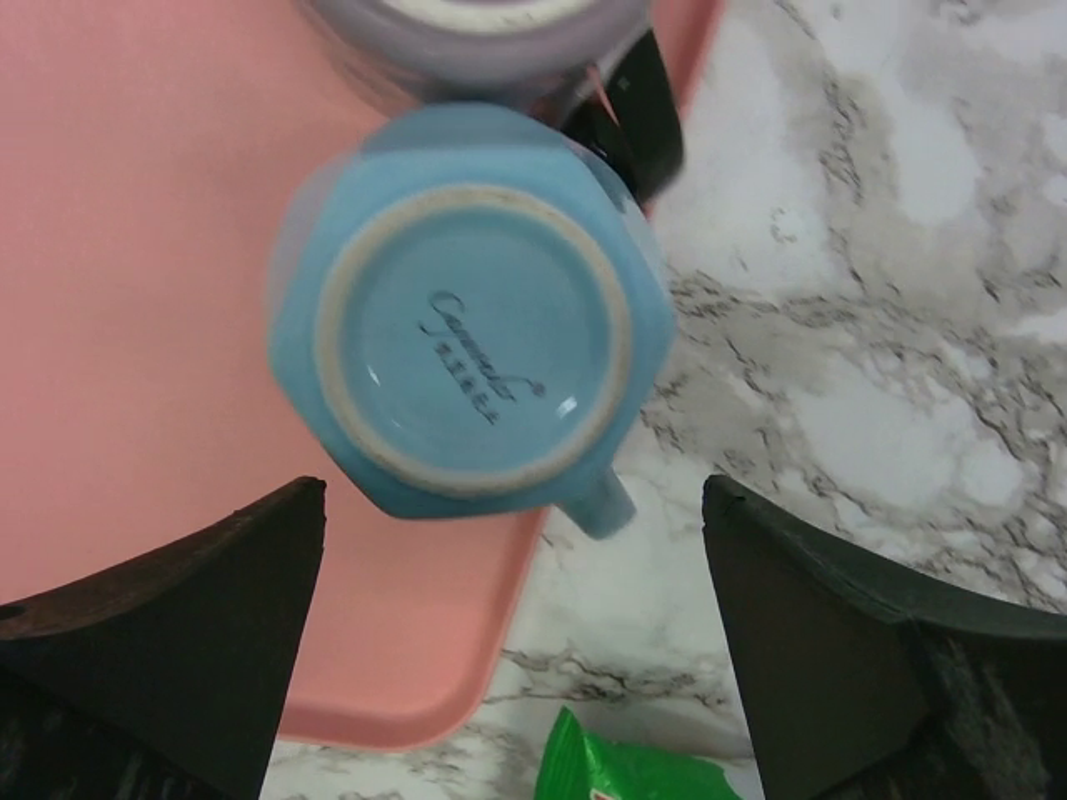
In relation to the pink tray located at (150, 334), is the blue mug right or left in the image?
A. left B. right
B

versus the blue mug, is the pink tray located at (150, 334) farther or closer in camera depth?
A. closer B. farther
B

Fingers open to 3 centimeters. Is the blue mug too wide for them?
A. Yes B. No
A

